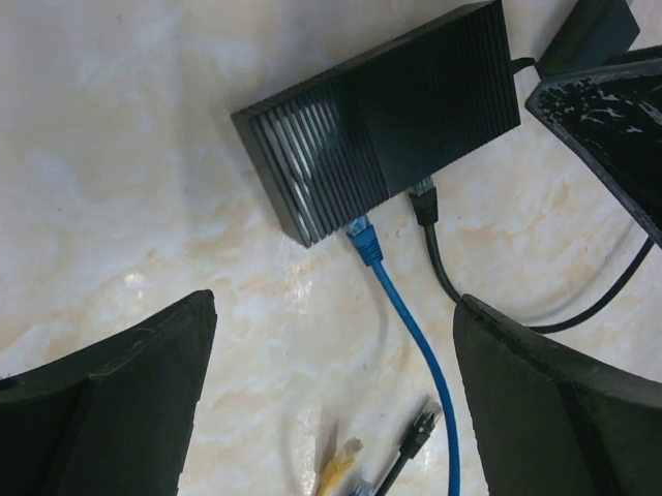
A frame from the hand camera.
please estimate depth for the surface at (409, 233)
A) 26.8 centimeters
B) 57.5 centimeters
A
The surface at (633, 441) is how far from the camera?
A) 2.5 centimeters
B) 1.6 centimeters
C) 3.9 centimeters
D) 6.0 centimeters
D
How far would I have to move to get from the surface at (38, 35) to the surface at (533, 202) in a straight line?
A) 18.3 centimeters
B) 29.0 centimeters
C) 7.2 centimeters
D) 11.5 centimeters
B
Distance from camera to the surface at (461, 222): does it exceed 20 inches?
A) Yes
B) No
B
